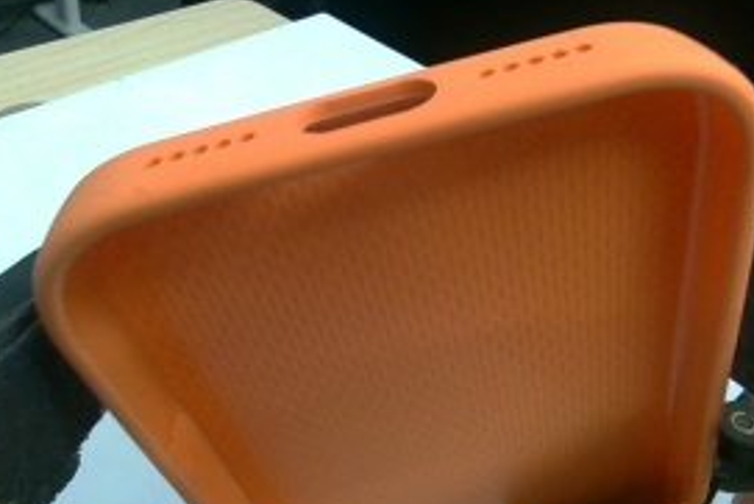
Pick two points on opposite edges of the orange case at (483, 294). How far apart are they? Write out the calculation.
Actual size ≈ 8.0 cm
Endpoints: (69, 359), (751, 252)
Size in the image = √((751 - 69)² + (359 - 252)²) = 690 px
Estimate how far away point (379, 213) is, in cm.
7.4
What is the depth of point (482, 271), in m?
0.08
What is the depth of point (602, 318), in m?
0.09
